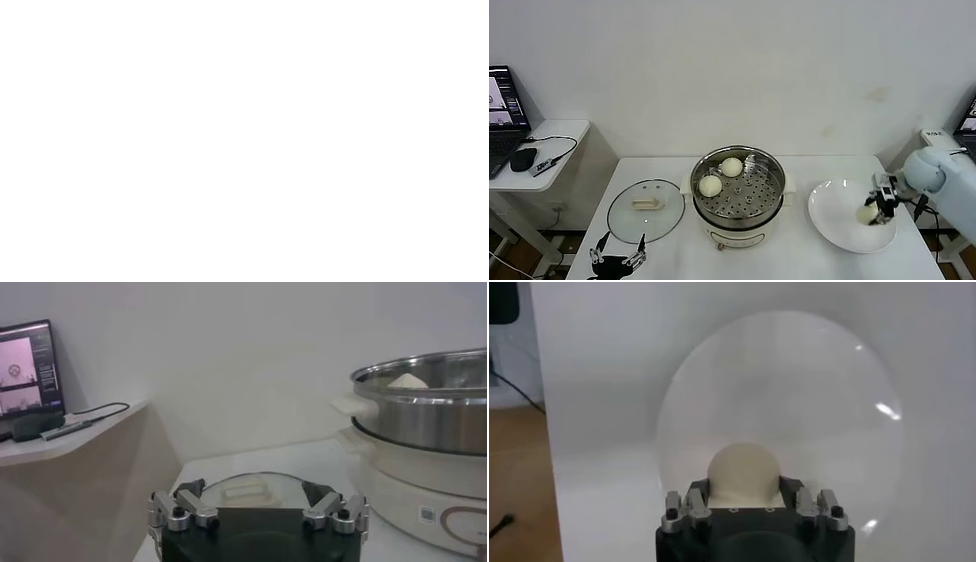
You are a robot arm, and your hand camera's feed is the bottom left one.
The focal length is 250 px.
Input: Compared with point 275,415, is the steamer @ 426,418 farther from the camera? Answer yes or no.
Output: no
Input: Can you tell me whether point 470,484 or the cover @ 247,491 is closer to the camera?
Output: It looks like point 470,484 is nearer.
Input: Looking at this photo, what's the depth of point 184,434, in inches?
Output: 29.2 inches or so.
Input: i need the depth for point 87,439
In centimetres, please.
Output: That's 45.6 centimetres.
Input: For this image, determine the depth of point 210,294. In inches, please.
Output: Point 210,294 sits about 25.2 inches away.
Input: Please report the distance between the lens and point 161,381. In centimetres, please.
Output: Point 161,381 sits about 70.8 centimetres away.
